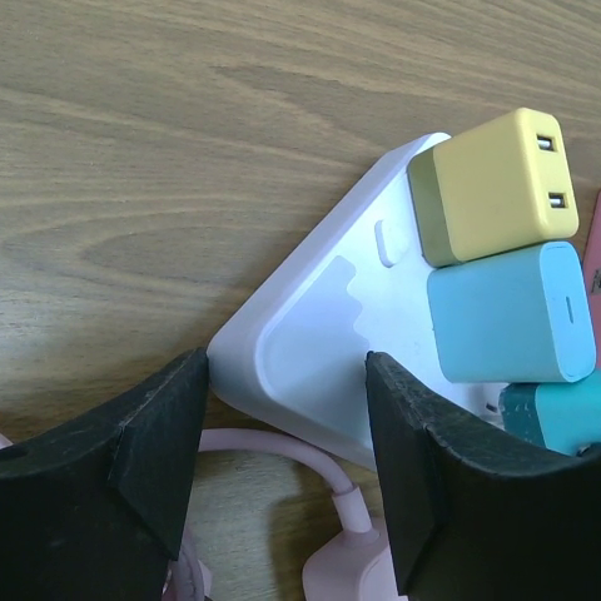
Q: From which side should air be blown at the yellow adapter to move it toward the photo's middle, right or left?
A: right
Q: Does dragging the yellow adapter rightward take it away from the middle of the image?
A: yes
